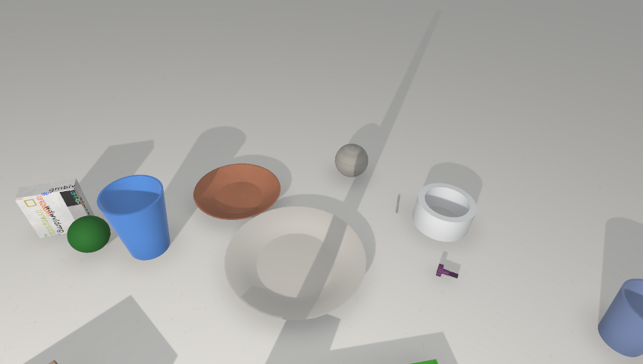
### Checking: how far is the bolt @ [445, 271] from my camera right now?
57 cm

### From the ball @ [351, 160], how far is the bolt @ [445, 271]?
26 cm

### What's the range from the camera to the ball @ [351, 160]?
71 cm

